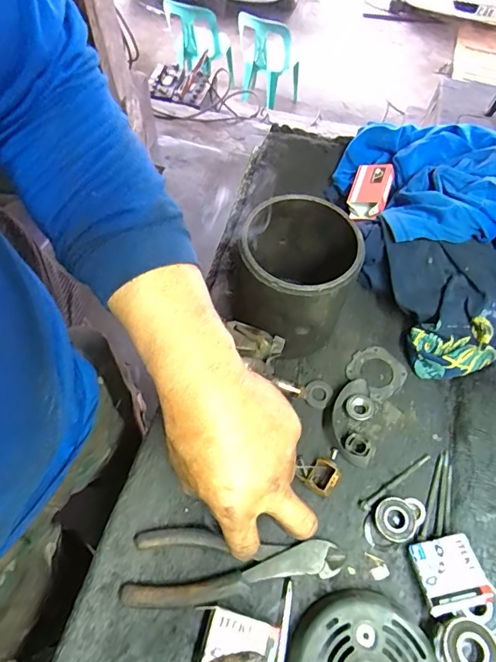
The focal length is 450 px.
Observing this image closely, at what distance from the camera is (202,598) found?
0.358m

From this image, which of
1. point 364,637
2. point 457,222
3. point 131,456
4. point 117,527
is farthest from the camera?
point 131,456

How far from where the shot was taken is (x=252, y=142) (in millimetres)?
2183

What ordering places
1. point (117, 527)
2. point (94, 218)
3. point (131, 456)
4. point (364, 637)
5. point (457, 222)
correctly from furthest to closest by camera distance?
point (131, 456) → point (457, 222) → point (117, 527) → point (364, 637) → point (94, 218)

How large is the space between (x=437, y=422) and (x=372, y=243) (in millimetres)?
198

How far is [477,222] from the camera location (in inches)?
18.12

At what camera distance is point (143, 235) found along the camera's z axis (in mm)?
297

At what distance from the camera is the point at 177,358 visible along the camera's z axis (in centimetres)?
29.5

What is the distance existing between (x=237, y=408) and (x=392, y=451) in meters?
0.198

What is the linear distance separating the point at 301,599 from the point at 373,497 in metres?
0.102

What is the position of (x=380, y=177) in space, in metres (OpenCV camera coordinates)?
(0.160, -0.187, 0.526)

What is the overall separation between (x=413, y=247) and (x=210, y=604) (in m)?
0.375

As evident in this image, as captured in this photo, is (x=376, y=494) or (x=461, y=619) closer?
(x=461, y=619)

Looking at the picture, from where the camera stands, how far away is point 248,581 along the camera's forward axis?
36.8 cm

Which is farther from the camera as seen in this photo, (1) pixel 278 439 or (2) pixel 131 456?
(2) pixel 131 456

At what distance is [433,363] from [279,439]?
0.725ft

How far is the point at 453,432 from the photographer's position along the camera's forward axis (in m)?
0.436

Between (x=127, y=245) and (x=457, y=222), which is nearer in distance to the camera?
(x=127, y=245)

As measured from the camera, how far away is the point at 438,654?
33.3cm

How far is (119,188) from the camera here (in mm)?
293

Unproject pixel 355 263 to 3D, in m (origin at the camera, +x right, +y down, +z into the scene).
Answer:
(0.093, -0.060, 0.380)

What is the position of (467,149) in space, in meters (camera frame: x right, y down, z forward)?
(0.275, -0.229, 0.544)

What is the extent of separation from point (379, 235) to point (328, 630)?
0.364 meters
